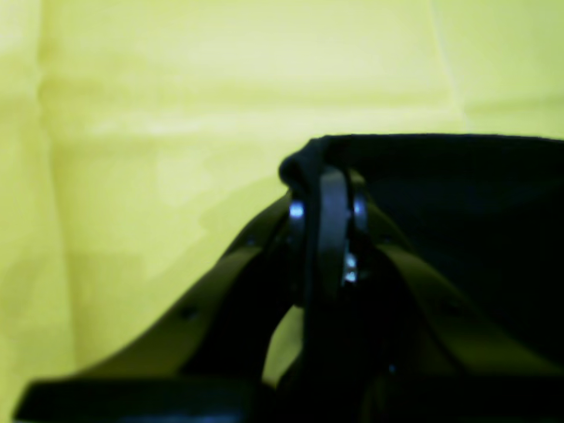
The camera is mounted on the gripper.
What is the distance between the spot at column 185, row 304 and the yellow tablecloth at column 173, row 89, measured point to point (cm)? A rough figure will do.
13
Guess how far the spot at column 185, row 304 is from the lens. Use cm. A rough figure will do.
7
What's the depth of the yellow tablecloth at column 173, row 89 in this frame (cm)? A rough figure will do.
16
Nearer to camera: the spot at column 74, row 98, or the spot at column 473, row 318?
spot at column 473, row 318
